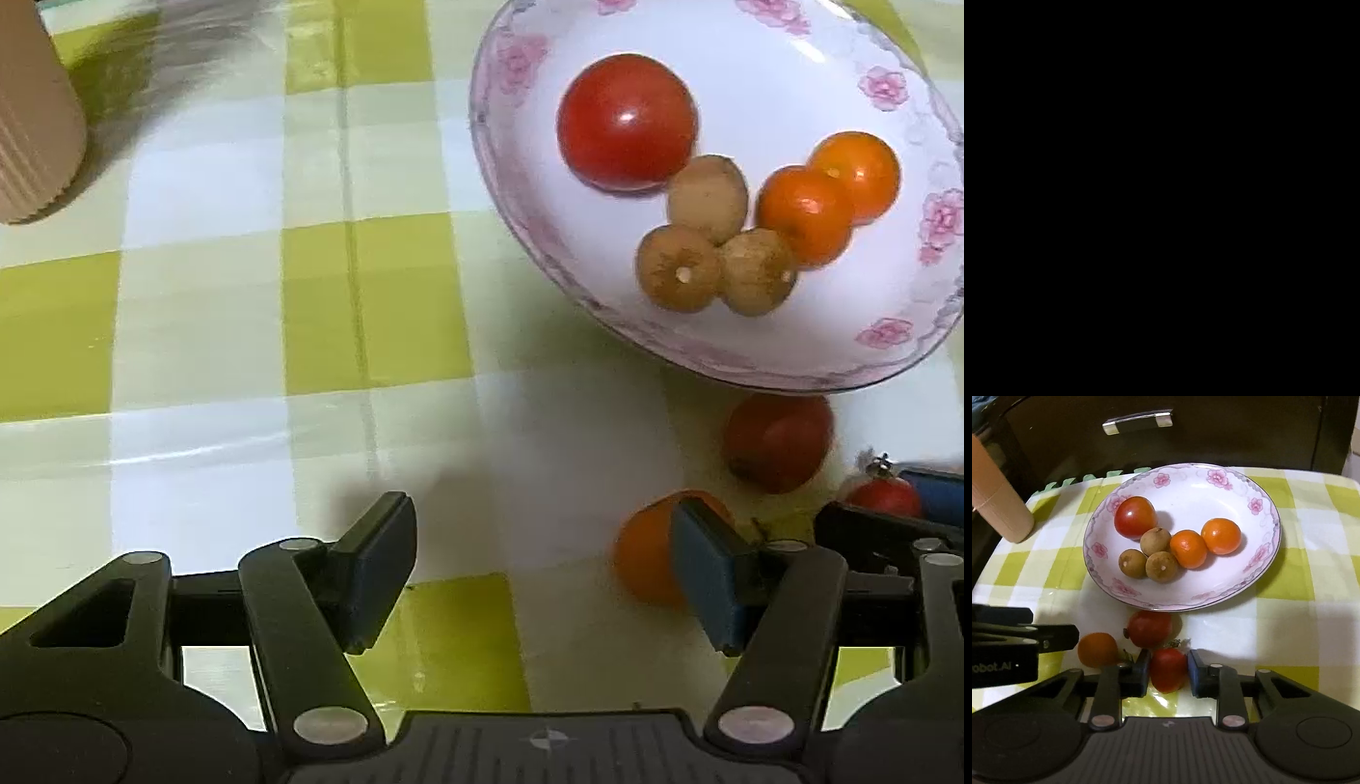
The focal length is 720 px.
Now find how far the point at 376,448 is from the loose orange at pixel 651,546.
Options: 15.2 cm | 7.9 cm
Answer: 7.9 cm
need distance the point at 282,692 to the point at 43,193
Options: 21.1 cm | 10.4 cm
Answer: 21.1 cm
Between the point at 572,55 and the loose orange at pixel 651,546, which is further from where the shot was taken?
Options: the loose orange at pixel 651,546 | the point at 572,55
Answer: the point at 572,55
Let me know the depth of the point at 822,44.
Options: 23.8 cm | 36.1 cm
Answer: 23.8 cm
